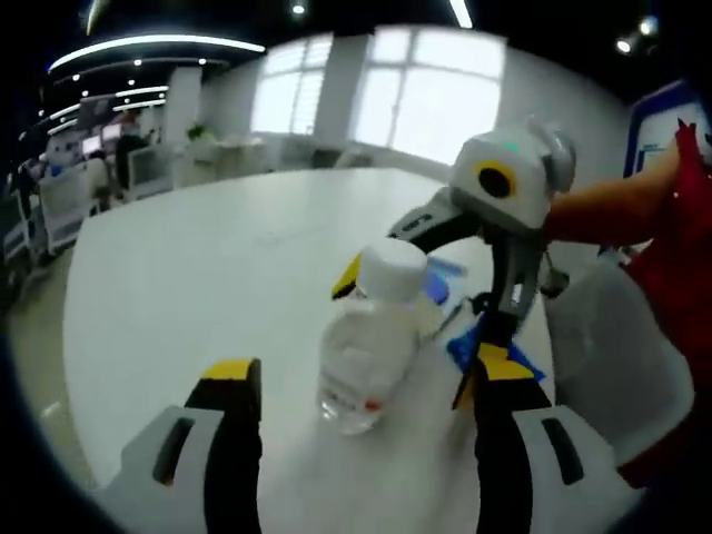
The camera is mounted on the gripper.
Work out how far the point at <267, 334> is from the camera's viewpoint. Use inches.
about 10.1 in
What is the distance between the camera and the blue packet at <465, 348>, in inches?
about 10.7 in
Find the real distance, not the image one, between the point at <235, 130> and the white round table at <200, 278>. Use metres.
about 4.998 m
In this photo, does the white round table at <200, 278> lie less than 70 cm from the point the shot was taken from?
yep
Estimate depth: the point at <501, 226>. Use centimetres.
about 15.3 cm
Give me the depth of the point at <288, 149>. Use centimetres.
about 233.1 cm
